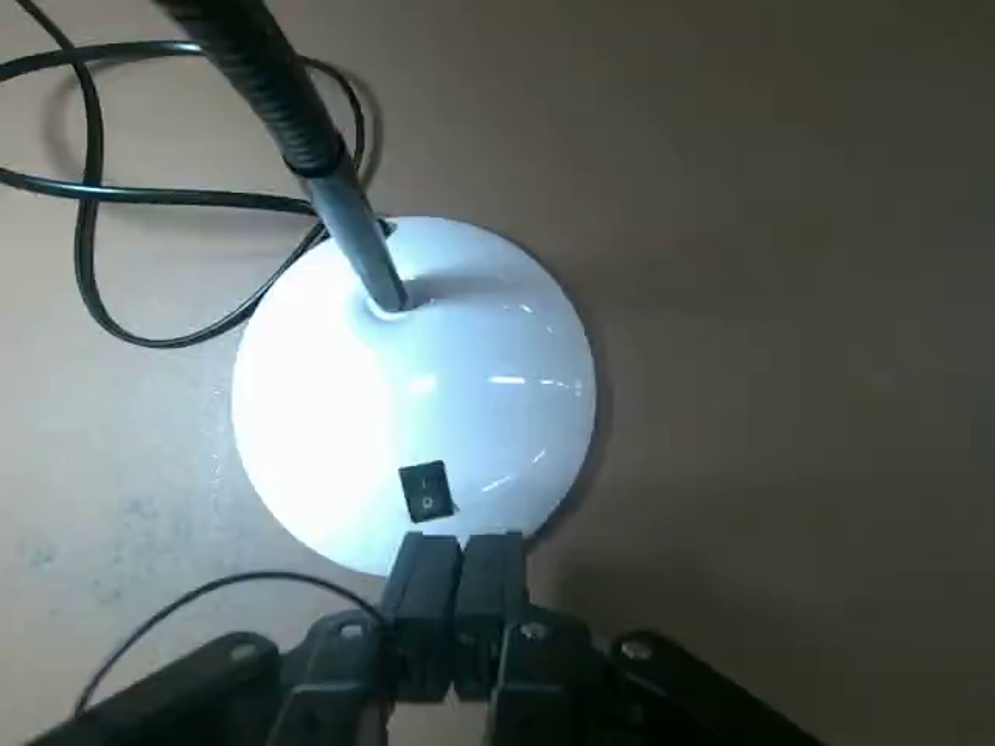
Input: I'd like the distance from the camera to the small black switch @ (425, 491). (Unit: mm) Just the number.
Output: 211
